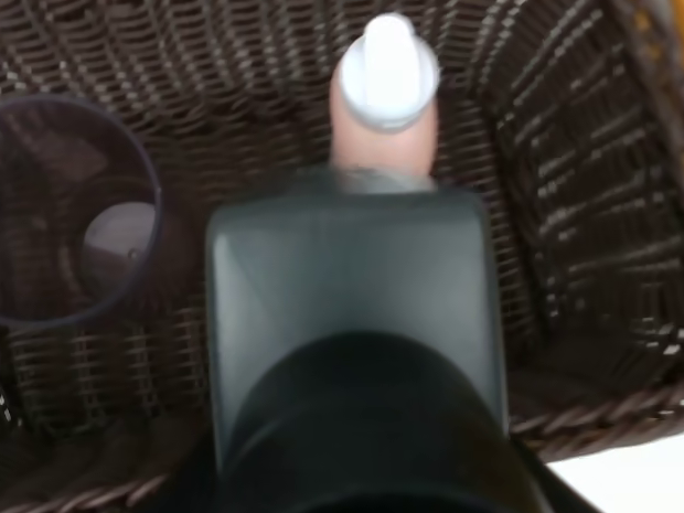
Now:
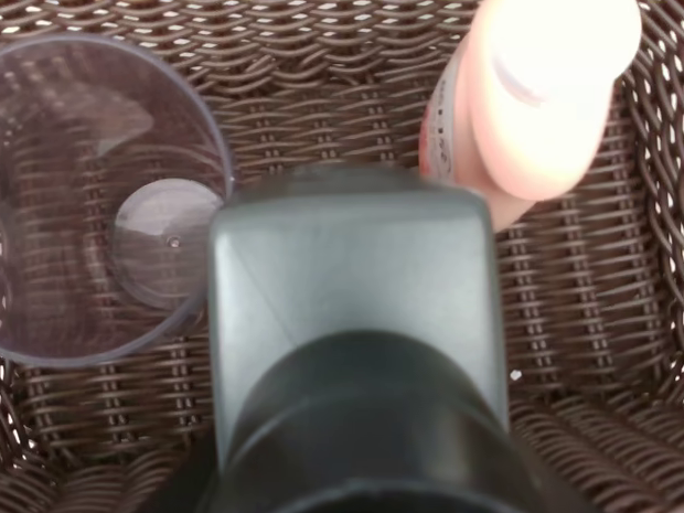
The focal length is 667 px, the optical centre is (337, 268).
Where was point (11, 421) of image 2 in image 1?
[3, 402]
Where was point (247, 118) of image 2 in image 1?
[191, 153]
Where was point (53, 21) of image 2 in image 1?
[28, 84]
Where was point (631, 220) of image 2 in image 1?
[503, 221]
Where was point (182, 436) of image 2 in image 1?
[145, 411]
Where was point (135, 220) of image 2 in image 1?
[100, 237]
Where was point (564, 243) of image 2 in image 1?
hidden
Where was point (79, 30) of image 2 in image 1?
[49, 91]
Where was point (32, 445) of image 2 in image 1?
[20, 422]
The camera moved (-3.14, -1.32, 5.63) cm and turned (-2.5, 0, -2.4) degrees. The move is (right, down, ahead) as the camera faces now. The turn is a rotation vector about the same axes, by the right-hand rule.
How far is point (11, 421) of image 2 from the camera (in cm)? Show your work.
In image 1: (3, 402)
Lens distortion: small
Without the rotation = (3, 402) rotated by (2.5, 0, 2.4) degrees = (1, 358)
Shift in y = 358 − 421 = -63 px
Pixels from centre = 358 − 268 = 90 px
Depth = (focal length × move down − pixels from centre × move ahead) ÷ shift = (667 × (-1.32) − 90 × 5.63) ÷ (-63) = (-880.44 − 506.7) ÷ (-63) = -1387.14 ÷ (-63) = 22.0 cm
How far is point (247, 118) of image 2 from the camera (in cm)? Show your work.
In image 1: (191, 153)
Lens distortion: small
Without the rotation = (191, 153) rotated by (2.5, 0, 2.4) degrees = (195, 117)
Shift in x = 195 − 247 = -52 px
Pixels from centre = 195 − 337 = -142 px
Depth = (focal length × move right − pixels from centre × move ahead) ÷ shift = (667 × (-3.14) − (-142) × 5.63) ÷ (-52) = (-2094.38 − (-799.46)) ÷ (-52) = -1294.92 ÷ (-52) = 24.9 cm
